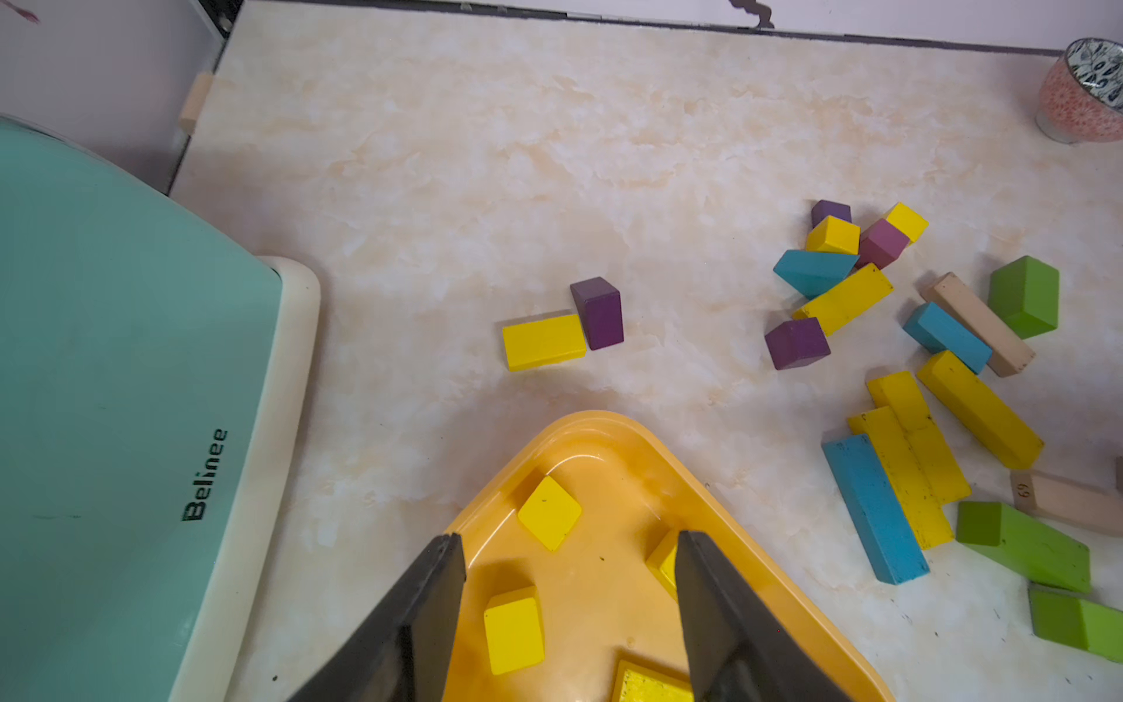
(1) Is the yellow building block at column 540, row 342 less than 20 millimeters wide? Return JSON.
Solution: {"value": false}
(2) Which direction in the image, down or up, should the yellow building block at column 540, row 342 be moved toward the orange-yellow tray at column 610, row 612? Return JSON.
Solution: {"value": "down"}
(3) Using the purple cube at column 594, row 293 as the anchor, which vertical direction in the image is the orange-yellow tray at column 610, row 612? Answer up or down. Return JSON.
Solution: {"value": "down"}
